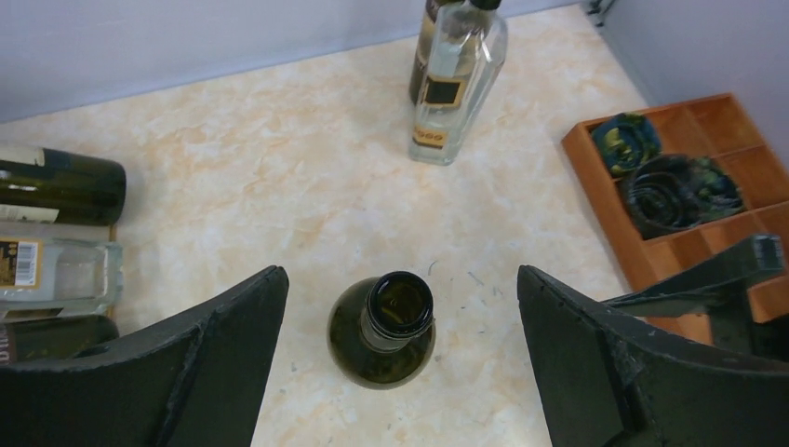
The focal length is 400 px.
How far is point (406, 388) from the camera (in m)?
0.43
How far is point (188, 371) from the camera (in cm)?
8.1
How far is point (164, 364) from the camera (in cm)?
7.3
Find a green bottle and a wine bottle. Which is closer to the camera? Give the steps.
Green bottle: at (56, 337), depth: about 33.9 cm
Wine bottle: at (61, 186), depth: about 37.6 cm
Comparison: 33.9 < 37.6
Closer to the camera: green bottle
